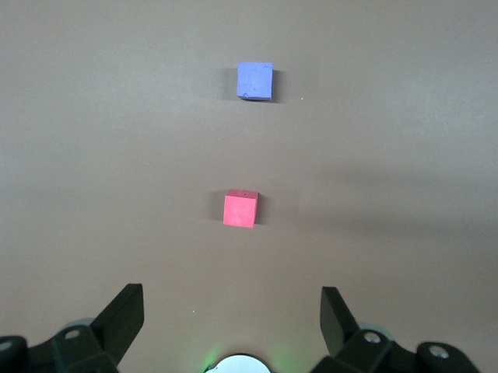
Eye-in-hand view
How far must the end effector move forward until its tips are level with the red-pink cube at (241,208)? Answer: 415 mm ahead.
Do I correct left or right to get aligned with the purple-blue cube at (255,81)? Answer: right
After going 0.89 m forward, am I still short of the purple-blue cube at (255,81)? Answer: No.
